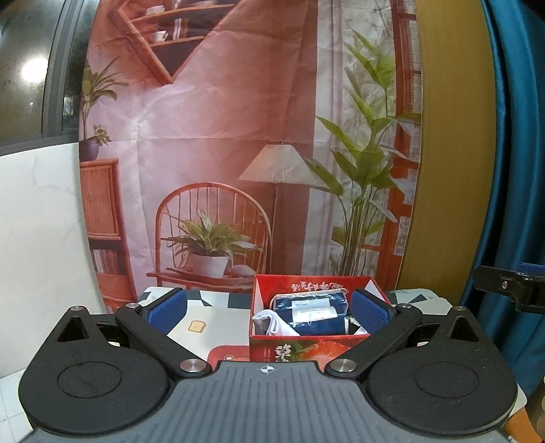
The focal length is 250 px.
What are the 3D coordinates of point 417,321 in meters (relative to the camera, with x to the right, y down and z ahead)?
(0.055, 0.033, 0.079)

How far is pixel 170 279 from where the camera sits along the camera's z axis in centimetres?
87.7

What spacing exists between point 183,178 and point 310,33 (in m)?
0.609

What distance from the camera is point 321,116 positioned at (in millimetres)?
697

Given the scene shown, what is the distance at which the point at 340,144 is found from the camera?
0.727 meters

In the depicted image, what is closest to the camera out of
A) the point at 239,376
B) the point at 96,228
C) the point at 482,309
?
the point at 239,376

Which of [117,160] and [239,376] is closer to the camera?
[239,376]

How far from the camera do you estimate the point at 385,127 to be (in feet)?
2.311

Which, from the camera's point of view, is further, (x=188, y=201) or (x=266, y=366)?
(x=188, y=201)

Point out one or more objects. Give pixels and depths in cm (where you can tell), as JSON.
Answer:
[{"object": "open red cardboard box", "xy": [259, 347], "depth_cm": 40.4}, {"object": "white sock", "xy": [272, 321], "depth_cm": 42.1}, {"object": "tablecloth", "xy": [207, 313], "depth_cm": 64.0}, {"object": "blue curtain", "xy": [514, 153]}, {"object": "white label", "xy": [311, 311], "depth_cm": 48.4}]

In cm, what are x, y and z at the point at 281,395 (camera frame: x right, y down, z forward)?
(0.3, 3.8, 5.0)

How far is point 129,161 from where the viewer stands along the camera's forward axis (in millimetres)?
730

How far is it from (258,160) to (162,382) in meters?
0.735

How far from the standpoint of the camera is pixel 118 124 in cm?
68.6

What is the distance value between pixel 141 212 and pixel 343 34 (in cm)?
88.6

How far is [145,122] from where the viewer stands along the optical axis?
0.689m

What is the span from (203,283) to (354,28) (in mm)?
1014

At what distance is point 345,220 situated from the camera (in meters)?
0.806
